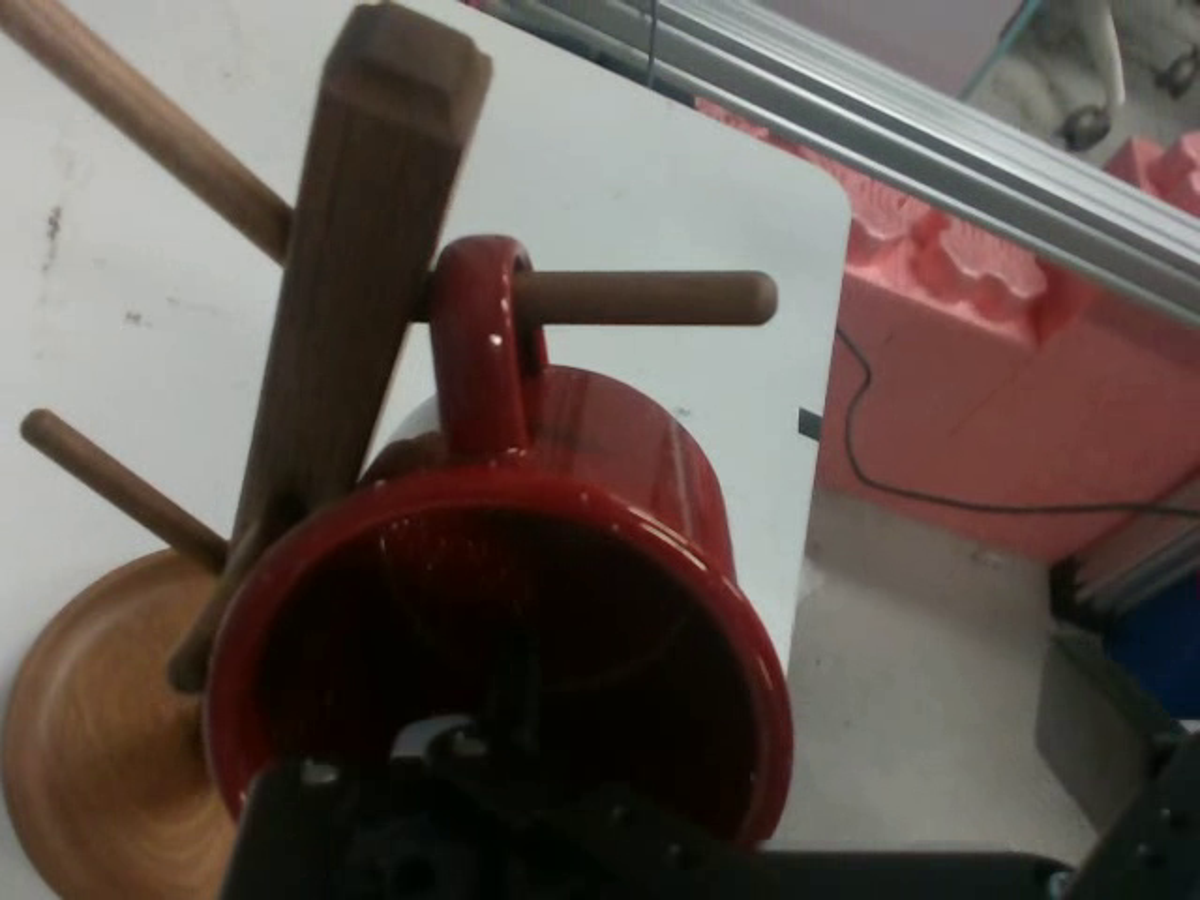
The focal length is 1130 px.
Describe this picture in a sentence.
A red mug hangs by its handle from a peg on a wooden mug tree standing on a white table, with pink material and a metal rail in the background.
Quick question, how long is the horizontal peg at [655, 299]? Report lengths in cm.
4.4 cm or so.
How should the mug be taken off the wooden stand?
Grip the mug firmly and slide its handle outward along the peg until it clears the end, without tipping the stand.
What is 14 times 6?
14 times 6 is 84.
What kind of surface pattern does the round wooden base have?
It has a visible wood grain with a smooth, light brown finish.
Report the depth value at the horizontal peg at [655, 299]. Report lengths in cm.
About 18.9 cm from the camera.
